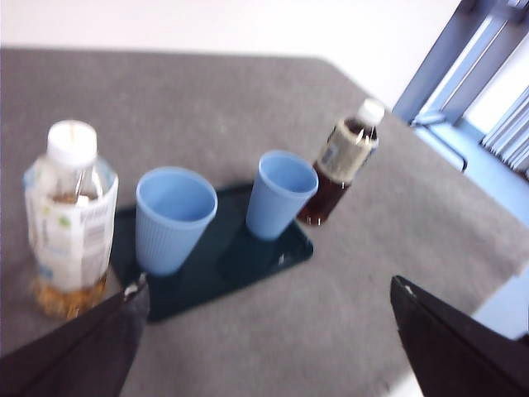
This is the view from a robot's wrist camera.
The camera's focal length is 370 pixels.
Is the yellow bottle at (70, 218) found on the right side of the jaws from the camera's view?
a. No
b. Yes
a.
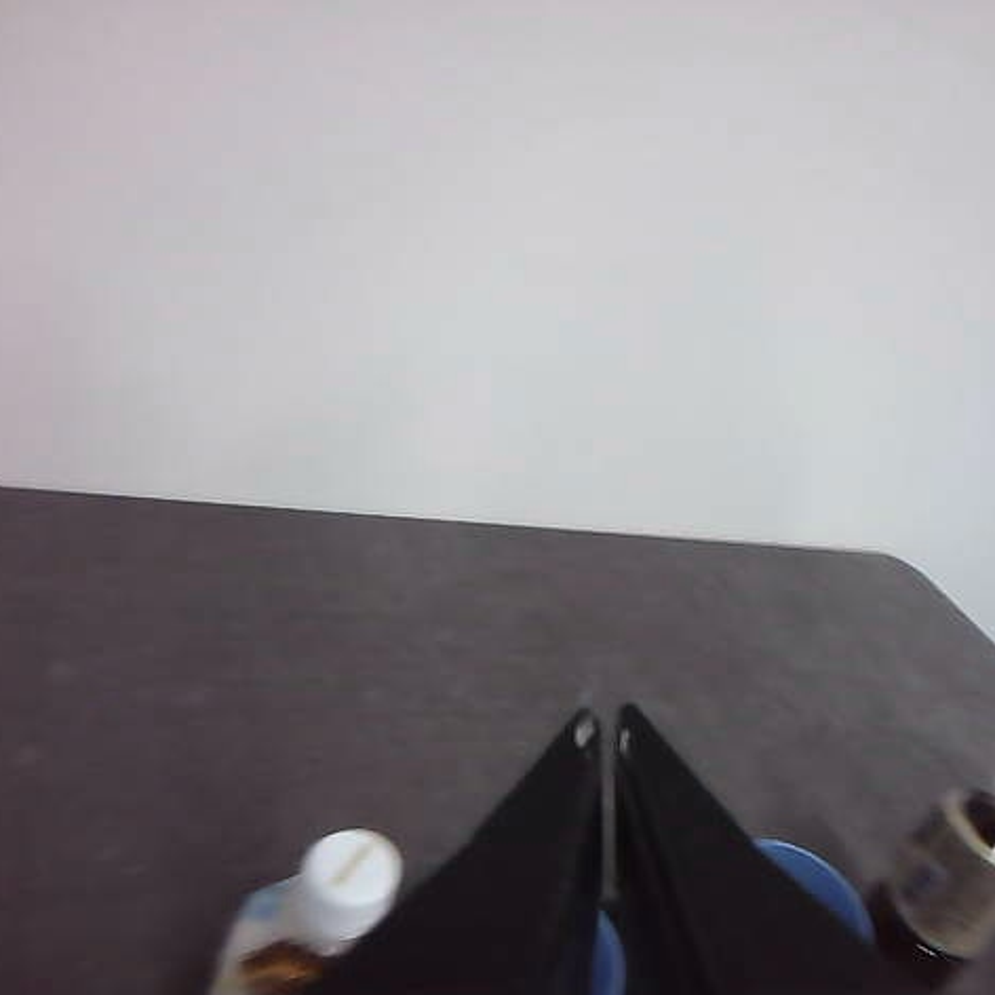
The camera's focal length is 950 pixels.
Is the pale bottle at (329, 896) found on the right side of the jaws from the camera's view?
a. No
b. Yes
a.
